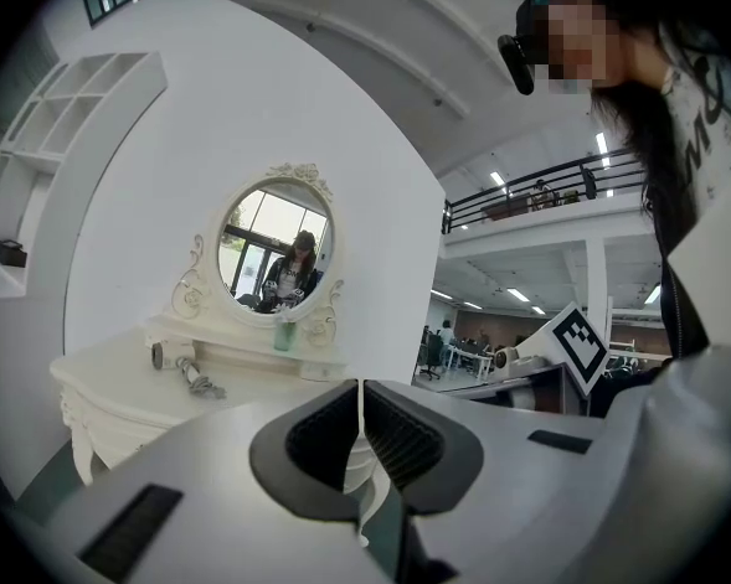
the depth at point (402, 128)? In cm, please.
318cm
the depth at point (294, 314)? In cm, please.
69cm
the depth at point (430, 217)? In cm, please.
104cm
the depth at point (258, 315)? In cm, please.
63cm
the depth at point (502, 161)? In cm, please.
322cm
